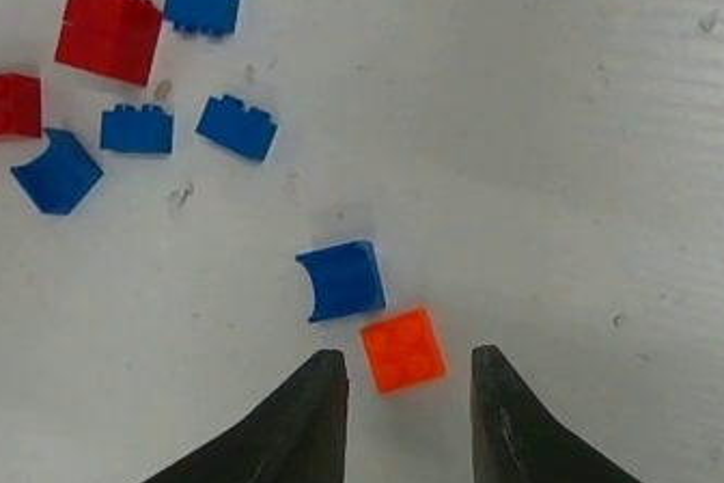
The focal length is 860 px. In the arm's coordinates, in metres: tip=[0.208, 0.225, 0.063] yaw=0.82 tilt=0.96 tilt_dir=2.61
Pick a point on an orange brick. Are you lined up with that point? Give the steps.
Orange brick: at (401, 348)
Going straight down, the gripper lands at: (472, 351)
Offset right in the image: about -0.015 m
Offset up in the image: about 0.002 m
Image right, in the arm's axes = (cos(yaw), sin(yaw)) = (cos(0.82), sin(0.82)) = (0.682, 0.731)
Image up, in the arm's axes = (-sin(yaw), cos(yaw)) = (-0.731, 0.682)
Move = offset right * image right + offset up * image up = -0.015 * (0.682, 0.731) + 0.002 * (-0.731, 0.682) = (-0.012, -0.010) m
Target = tip + move = (0.208, 0.225) + (-0.012, -0.010) = (0.196, 0.215) m
Distance to move = sqrt((-0.012)^2 + (-0.010)^2) = 0.016 m
Lined up (within 0.02 m)? 0.016 < 0.02, so yes
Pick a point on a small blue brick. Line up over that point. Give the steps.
Small blue brick: at (244, 130)
Going straight down, the gripper lands at: (472, 351)
Offset right in the image: about -0.051 m
Offset up in the image: about 0.052 m
Image right, in the arm's axes = (cos(yaw), sin(yaw)) = (cos(0.82), sin(0.82)) = (0.682, 0.731)
Image up, in the arm's axes = (-sin(yaw), cos(yaw)) = (-0.731, 0.682)
Move = offset right * image right + offset up * image up = -0.051 * (0.682, 0.731) + 0.052 * (-0.731, 0.682) = (-0.073, -0.002) m
Target = tip + move = (0.208, 0.225) + (-0.073, -0.002) = (0.135, 0.223) m
Distance to move = sqrt((-0.073)^2 + (-0.002)^2) = 0.073 m
Already lined up (within 0.02 m)? 0.073 >= 0.02, so no
